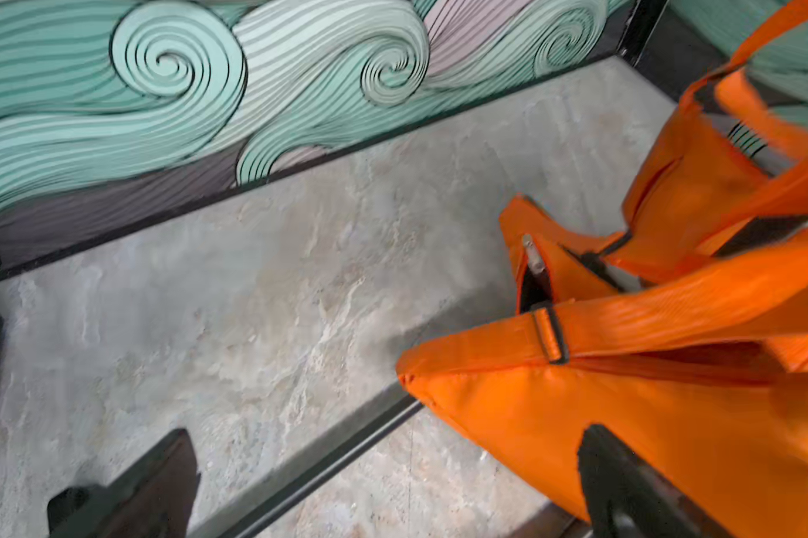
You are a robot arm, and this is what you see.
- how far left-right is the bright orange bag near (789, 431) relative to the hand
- 0.150 m to the right
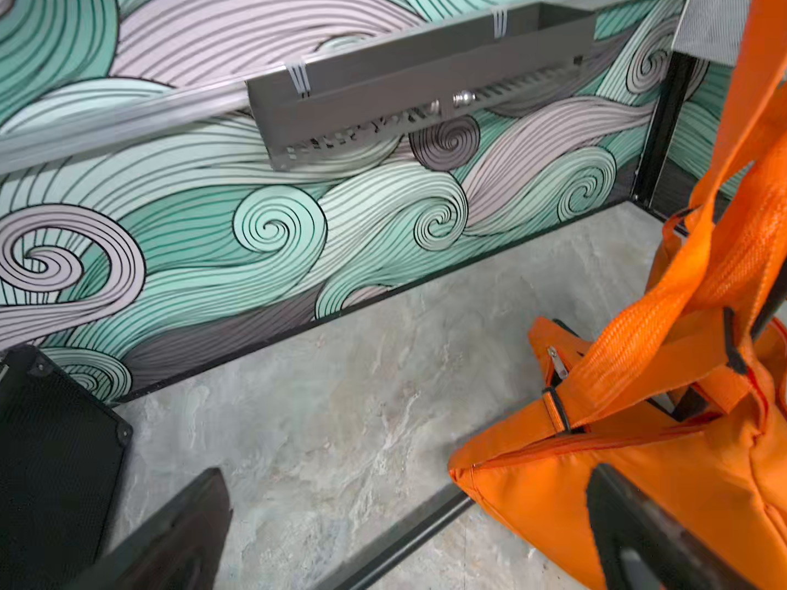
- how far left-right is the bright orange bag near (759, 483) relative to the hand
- 0.175 m to the right
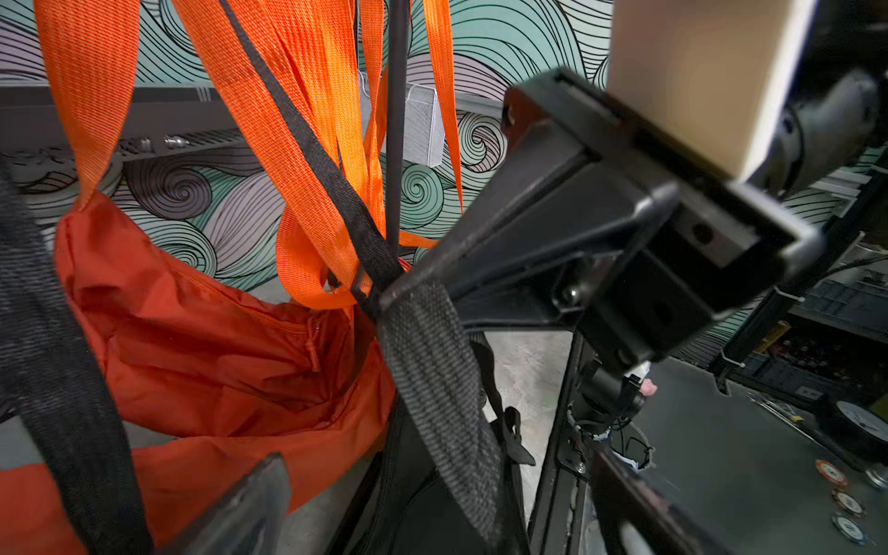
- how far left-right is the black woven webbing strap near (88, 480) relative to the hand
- 0.157 m to the left
